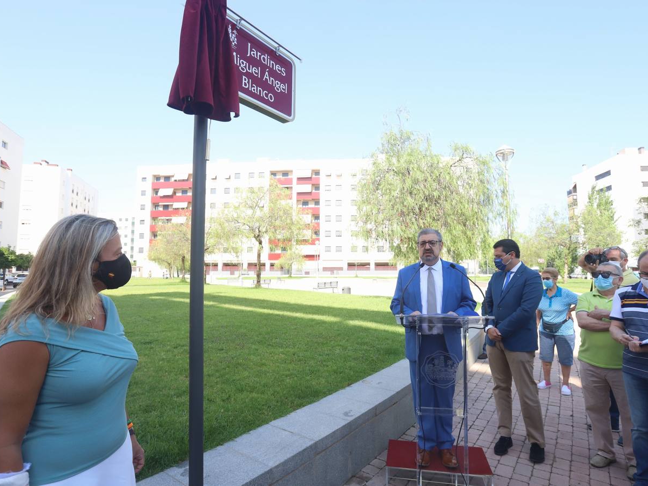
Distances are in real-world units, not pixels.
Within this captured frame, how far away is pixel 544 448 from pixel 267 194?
29025 mm

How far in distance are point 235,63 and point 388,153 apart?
1817cm

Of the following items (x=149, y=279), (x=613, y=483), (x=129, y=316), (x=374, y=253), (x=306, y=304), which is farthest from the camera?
(x=374, y=253)

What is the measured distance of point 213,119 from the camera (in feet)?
6.95

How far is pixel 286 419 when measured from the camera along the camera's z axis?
336 cm

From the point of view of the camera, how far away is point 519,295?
3869mm

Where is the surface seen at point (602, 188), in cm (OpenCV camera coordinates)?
(4514, -880, 6172)

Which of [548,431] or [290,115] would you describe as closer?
[290,115]

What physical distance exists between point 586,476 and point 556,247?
50529mm

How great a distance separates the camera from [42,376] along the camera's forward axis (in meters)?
1.36

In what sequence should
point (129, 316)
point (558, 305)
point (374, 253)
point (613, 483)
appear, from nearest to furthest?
point (613, 483) → point (558, 305) → point (129, 316) → point (374, 253)

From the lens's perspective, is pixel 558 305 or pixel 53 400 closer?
pixel 53 400

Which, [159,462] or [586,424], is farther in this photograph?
[586,424]

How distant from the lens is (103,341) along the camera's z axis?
1.59 meters

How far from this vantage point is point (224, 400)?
4261 millimetres

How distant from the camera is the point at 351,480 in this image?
328 cm

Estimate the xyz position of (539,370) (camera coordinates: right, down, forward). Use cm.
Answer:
(397, 234, 704)

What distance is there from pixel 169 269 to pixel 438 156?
134 ft

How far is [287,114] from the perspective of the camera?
2608mm

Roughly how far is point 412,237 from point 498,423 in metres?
14.1

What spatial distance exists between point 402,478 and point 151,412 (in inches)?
99.5

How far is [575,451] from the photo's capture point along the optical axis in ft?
12.7

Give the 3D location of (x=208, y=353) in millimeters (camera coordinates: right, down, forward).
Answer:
(-1973, 1895, 6700)
